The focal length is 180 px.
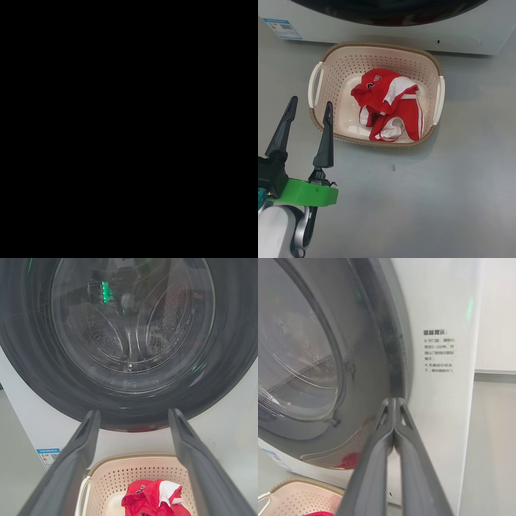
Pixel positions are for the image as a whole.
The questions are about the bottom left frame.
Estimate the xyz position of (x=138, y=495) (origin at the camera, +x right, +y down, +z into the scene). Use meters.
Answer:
(0.018, 0.213, 0.349)

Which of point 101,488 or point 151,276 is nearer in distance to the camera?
point 151,276

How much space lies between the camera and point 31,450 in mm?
623

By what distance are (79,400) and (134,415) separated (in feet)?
0.389

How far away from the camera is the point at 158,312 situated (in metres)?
0.346

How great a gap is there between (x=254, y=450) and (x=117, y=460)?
0.490 meters

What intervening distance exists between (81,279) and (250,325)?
29.7 centimetres

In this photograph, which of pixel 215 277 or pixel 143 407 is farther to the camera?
pixel 143 407

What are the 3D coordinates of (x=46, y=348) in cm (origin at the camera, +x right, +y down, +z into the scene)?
(-15.5, -7.1, 33.5)

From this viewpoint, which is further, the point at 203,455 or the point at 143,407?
the point at 143,407

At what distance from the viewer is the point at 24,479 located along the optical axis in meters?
0.531

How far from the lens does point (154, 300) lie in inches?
13.16

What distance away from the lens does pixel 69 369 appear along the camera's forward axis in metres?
0.357

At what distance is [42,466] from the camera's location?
569 mm

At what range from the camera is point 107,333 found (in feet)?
1.221

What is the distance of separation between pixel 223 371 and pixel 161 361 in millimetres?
123

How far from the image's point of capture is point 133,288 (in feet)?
1.060

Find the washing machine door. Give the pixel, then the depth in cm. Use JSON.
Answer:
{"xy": [20, 365], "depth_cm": 32.0}
